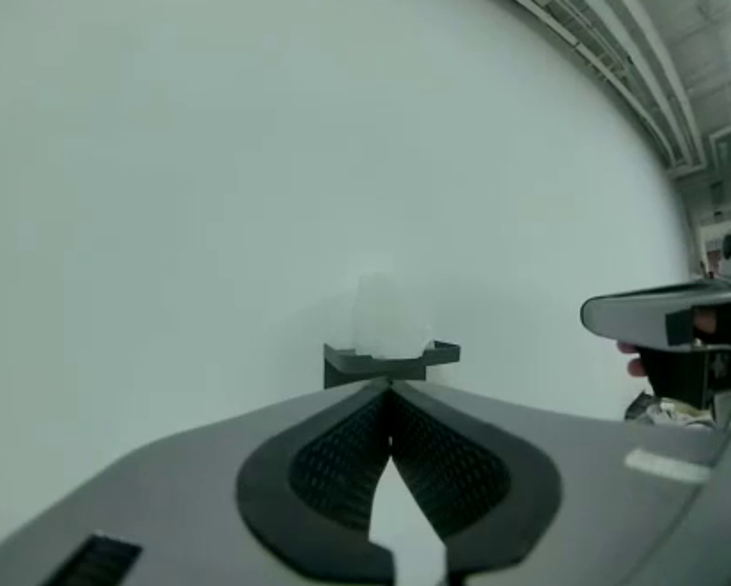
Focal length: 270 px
Is the spot at x=394, y=281 in excess of 60 cm from the lens? True or false?
False
what depth is the spot at x=300, y=63 at
Answer in a sentence.
Seen from the camera, the spot at x=300, y=63 lies at a depth of 38.7 cm.
From the camera, how far is the spot at x=568, y=377? Answer in a sentence.
Relative to the camera, the spot at x=568, y=377 sits at a depth of 61.6 cm.
How much is the distance from the spot at x=394, y=281 to the spot at x=515, y=31? Answer in a sentence.
Going straight from the spot at x=394, y=281 to the spot at x=515, y=31 covers 124.5 cm.
I'm wondering how far the spot at x=398, y=213 is from the spot at x=568, y=377. Answer in a sentence.
The segment joining the spot at x=568, y=377 and the spot at x=398, y=213 has a length of 64.2 cm.
Checking: how far is the spot at x=515, y=31 from my camera right now? Answer in a sentence.
By my estimate, the spot at x=515, y=31 is 70.4 cm from the camera.
